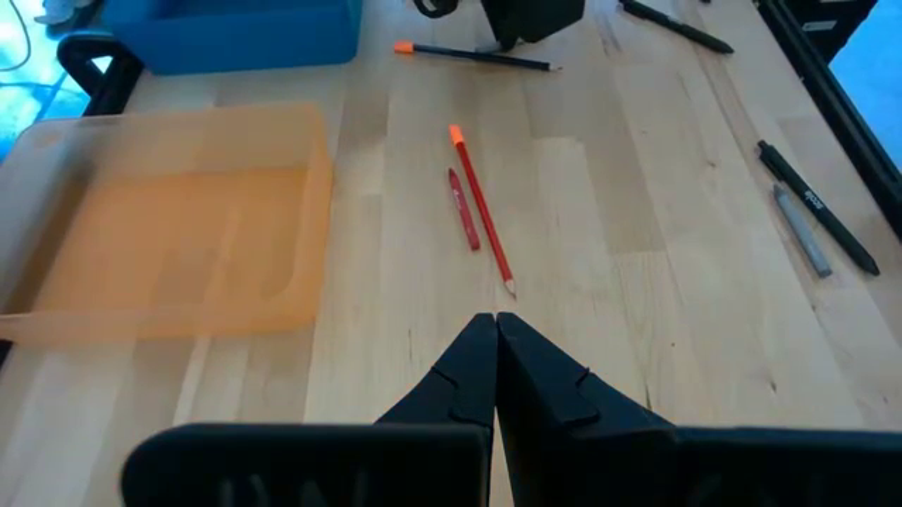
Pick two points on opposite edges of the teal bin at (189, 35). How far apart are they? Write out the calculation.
True span ~ 25.2 cm
Opposite edges: (116, 37), (358, 37)
Apparent span = 358 - 116 = 242 px
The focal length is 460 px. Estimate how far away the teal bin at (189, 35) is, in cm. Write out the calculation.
Distance from the camera = focal length * true span / apparent span = 460 * 25.2 / 242 = 47.9 cm
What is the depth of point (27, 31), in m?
2.15
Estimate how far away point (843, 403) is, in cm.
30.6
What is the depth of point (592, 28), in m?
0.52
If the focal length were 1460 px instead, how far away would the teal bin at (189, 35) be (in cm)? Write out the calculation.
Distance from the camera = focal length * true span / apparent span = 1460 * 25.2 / 242 = 152.0 cm
